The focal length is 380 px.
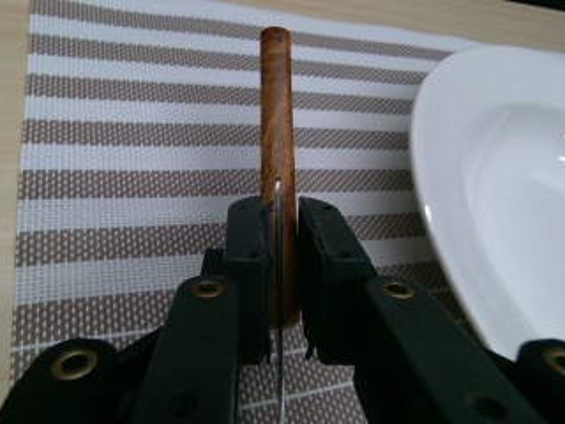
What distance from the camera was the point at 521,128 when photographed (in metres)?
0.198

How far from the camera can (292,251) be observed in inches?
3.80

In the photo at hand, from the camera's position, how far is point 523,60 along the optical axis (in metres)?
0.199

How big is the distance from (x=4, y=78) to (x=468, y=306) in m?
0.176

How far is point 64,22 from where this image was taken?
0.158m

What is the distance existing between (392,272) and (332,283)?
78 millimetres

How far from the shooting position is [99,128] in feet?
0.455

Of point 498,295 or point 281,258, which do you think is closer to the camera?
point 281,258

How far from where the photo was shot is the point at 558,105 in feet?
0.663

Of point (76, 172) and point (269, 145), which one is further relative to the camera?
point (76, 172)

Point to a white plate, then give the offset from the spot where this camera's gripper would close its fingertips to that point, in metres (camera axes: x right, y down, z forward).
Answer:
[527, 193], offset (0.116, -0.016, 0.078)

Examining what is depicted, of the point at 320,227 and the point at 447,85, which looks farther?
the point at 447,85

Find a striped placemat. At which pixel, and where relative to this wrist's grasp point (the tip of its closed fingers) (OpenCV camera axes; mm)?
[140, 133], offset (-54, -38, 30)

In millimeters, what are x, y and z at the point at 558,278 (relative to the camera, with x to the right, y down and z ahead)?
(116, 28, 172)

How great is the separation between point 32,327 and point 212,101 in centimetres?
11.0

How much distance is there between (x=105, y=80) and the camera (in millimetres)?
150

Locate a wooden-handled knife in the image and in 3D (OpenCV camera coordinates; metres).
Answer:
(278, 133), at (-0.001, -0.021, 0.104)

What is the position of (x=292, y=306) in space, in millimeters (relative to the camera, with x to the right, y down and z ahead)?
(2, 23, 94)

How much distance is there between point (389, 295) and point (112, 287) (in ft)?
0.273

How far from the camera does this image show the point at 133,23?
0.172 meters
